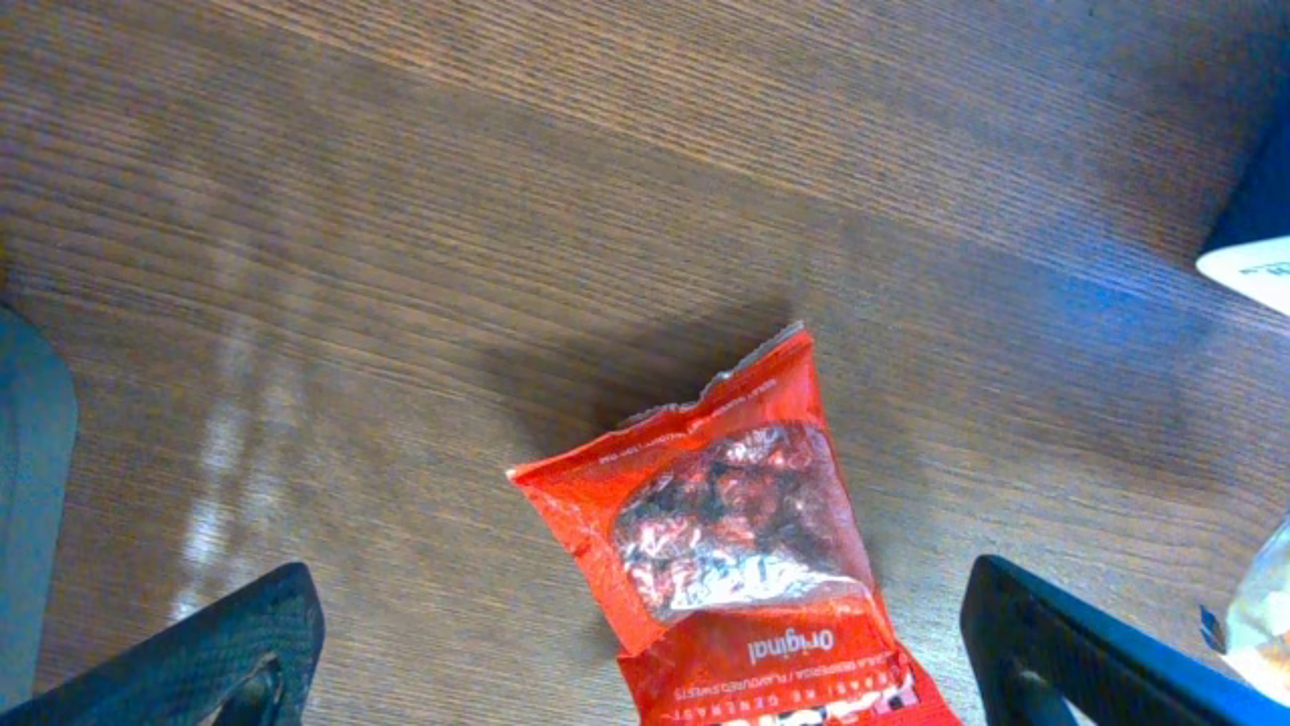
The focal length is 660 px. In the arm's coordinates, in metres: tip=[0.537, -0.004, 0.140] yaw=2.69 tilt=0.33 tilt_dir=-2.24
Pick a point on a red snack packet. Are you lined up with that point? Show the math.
Red snack packet: pixel (696, 505)
Going straight down, the gripper lands at: (614, 403)
Gap right in the picture ≈ 0.027 m
Gap up in the picture ≈ -0.027 m
Picture right, in the arm's axes = (cos(yaw), sin(yaw)) = (cos(2.69), sin(2.69)) = (-0.900, 0.436)
Picture up, in the arm's axes = (-sin(yaw), cos(yaw)) = (-0.436, -0.900)
Move = gap right × picture right + gap up × picture up = 0.027 × (-0.900, 0.436) + (-0.027) × (-0.436, -0.900) = (-0.013, 0.036) m
Goal = tip + move = (0.537, -0.004) + (-0.013, 0.036) = (0.524, 0.032) m
Distance to move = √((-0.013)² + 0.036²) = 0.038 m
Lined up (within 0.02 m)? 0.038 ≥ 0.02, so no
